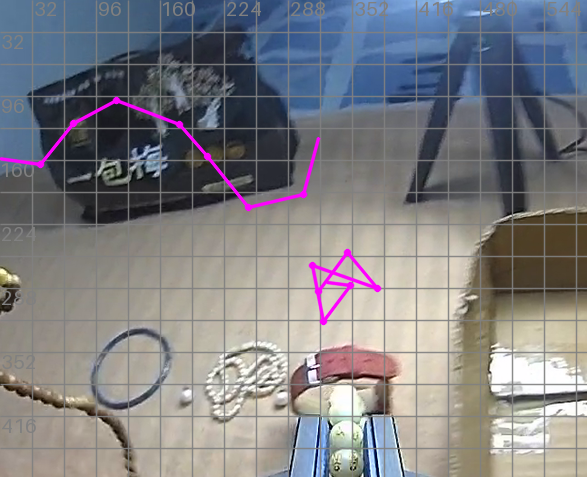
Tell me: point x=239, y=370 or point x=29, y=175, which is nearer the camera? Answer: Point x=239, y=370.
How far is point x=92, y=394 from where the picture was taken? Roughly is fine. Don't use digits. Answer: Three hundred ninety-nine millimetres.
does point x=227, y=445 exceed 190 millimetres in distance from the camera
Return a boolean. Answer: True
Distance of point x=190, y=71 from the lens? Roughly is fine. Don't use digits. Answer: Four hundred fifty-five millimetres.
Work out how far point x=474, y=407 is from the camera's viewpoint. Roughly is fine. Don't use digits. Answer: Two hundred fifty-seven millimetres.
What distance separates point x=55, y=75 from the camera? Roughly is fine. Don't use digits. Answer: Eight hundred twenty-three millimetres.
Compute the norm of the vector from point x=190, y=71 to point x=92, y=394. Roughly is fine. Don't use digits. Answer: Two hundred seventy-three millimetres.
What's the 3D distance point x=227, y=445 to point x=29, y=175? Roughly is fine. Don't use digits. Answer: Five hundred twenty-one millimetres.
